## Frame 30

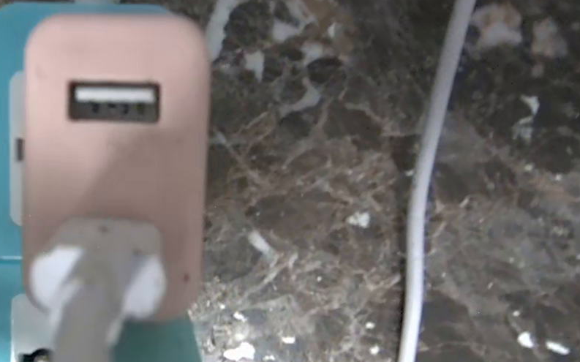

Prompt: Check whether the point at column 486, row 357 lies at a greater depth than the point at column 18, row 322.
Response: yes

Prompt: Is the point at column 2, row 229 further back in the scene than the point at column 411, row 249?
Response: no

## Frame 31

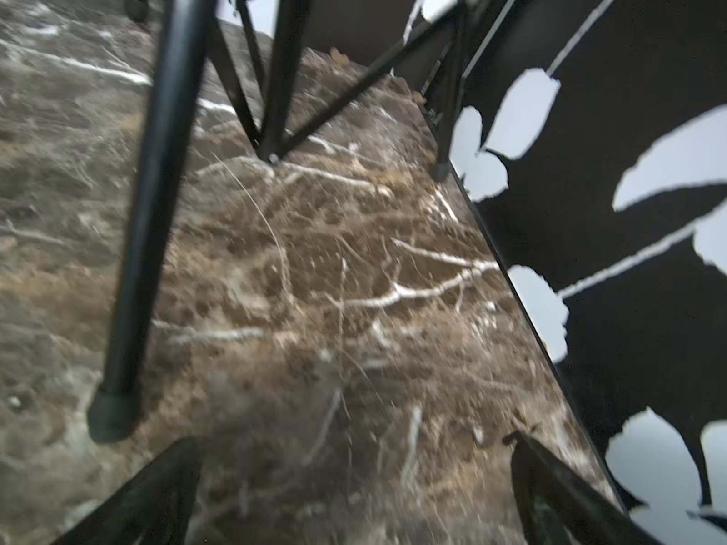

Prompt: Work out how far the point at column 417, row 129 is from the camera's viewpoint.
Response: 38.1 centimeters

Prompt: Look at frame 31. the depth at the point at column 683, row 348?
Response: 25.1 centimeters

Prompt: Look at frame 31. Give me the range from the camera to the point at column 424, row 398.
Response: 19.7 centimeters

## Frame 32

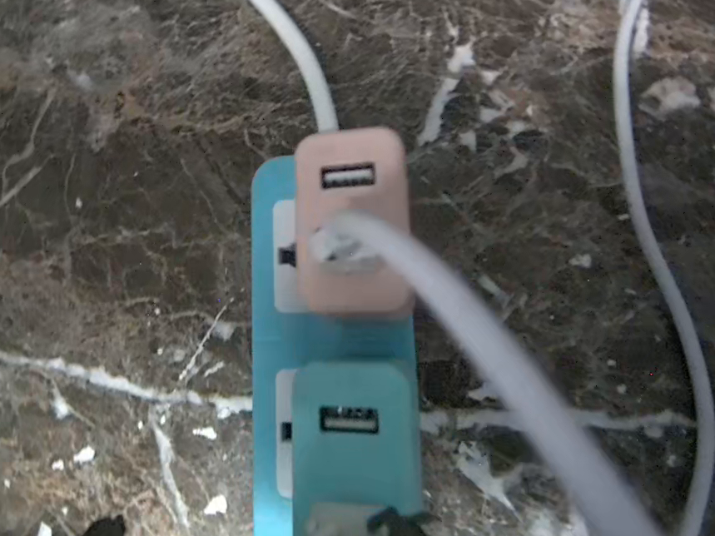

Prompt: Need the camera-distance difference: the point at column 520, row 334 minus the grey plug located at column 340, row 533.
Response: 7.9 centimeters

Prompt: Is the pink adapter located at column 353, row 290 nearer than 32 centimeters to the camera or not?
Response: yes

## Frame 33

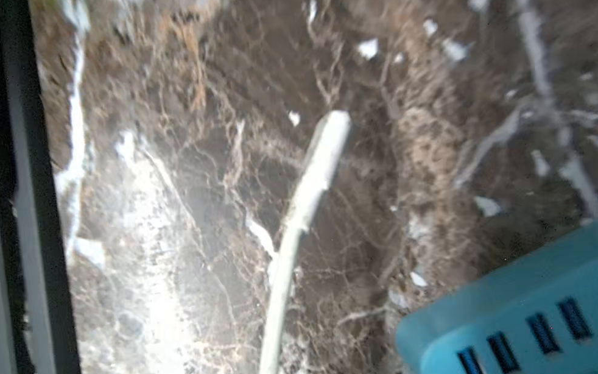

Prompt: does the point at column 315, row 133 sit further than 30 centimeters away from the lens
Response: no

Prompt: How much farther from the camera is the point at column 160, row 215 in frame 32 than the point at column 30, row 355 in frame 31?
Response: 8.9 centimeters

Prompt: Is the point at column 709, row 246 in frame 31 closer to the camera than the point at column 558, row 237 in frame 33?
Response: no

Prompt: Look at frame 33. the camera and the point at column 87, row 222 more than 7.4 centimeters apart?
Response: yes

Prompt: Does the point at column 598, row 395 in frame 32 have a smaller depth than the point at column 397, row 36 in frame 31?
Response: yes

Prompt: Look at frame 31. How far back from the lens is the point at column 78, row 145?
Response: 18.0 centimeters

